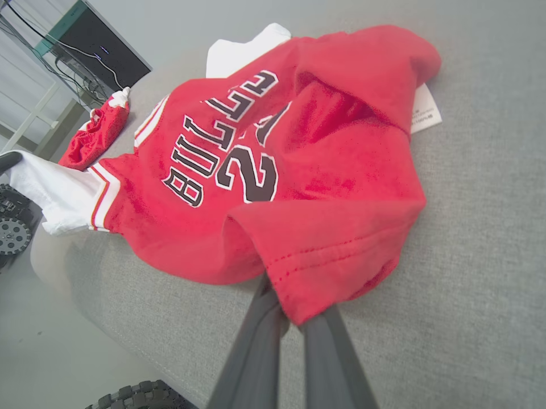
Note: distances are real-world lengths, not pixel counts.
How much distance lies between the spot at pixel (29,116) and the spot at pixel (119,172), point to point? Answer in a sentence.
Between the spot at pixel (29,116) and the spot at pixel (119,172), the distance is 2316 millimetres.

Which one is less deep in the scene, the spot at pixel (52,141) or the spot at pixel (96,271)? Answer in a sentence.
Of the spot at pixel (96,271) and the spot at pixel (52,141), the one nearer the lens is the spot at pixel (96,271).

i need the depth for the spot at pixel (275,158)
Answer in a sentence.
The camera's distance to the spot at pixel (275,158) comes out to 198 millimetres.

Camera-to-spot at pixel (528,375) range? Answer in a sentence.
The spot at pixel (528,375) appears at a camera distance of 100 millimetres.

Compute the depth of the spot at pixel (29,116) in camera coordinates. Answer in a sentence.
Relative to the camera, the spot at pixel (29,116) sits at a depth of 1995 millimetres.

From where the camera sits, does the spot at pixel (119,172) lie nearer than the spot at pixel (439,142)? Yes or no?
no

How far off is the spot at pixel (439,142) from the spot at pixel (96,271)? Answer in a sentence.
The distance from the spot at pixel (96,271) to the spot at pixel (439,142) is 367 millimetres.

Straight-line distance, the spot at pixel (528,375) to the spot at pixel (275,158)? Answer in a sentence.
The real-world distance between the spot at pixel (528,375) and the spot at pixel (275,158) is approximately 176 millimetres.

